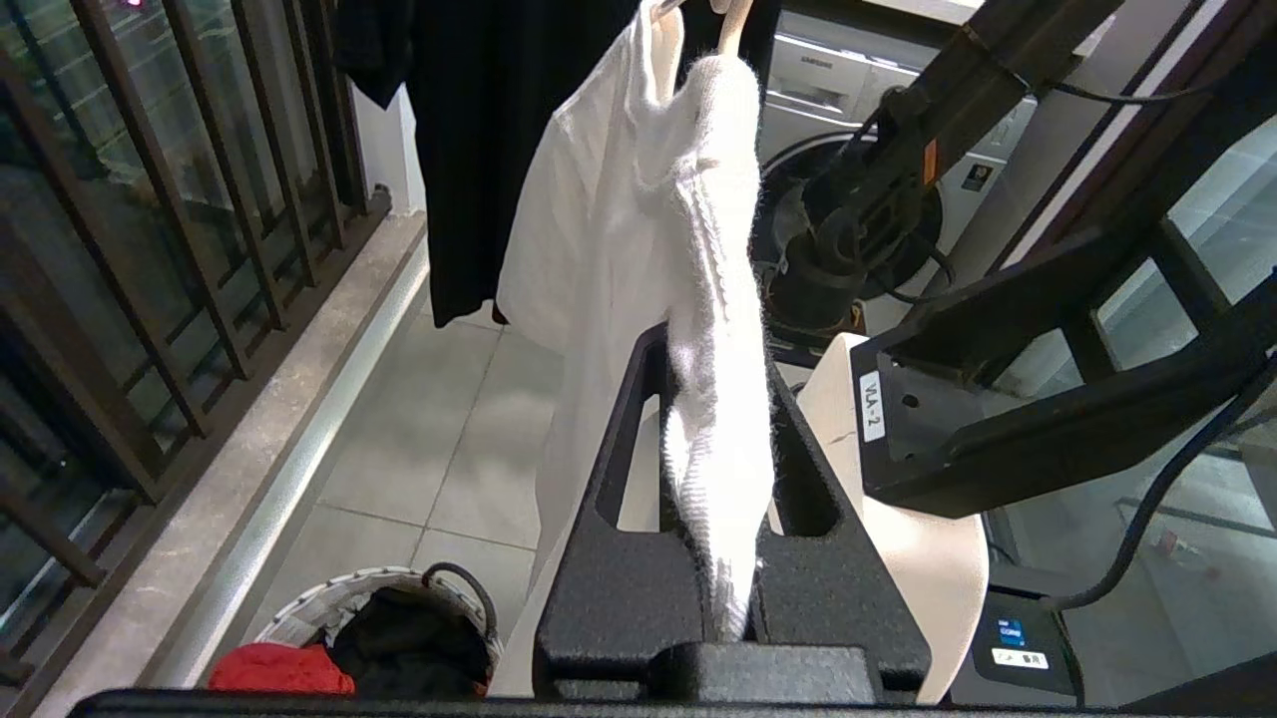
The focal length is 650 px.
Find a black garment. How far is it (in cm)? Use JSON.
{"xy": [410, 649], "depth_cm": 90.3}
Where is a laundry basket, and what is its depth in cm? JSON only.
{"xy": [325, 606], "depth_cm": 92.9}
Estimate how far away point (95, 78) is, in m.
0.77
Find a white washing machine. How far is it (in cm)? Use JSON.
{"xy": [840, 63], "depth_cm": 126.6}
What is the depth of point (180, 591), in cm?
94.6
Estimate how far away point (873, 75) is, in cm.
127.4
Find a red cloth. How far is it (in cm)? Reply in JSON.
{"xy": [263, 666], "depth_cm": 80.4}
